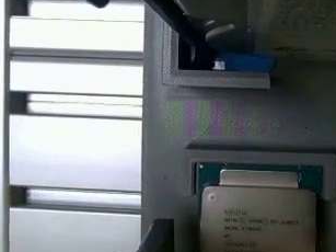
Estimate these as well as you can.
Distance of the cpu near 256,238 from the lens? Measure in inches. 6.0
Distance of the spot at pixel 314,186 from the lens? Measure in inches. 5.9
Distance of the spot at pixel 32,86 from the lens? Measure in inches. 7.3
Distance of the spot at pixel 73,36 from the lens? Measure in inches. 7.0
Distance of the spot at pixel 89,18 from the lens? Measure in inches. 7.0
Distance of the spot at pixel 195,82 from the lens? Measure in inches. 5.0
